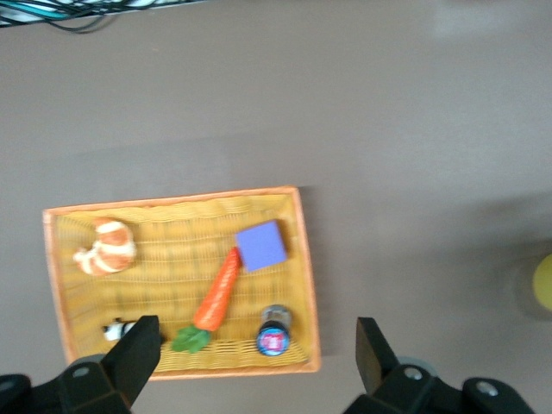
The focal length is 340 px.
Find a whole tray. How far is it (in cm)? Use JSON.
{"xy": [53, 259], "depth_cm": 51.6}
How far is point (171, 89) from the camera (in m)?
0.557
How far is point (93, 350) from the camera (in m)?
0.554
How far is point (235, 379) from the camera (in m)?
0.578
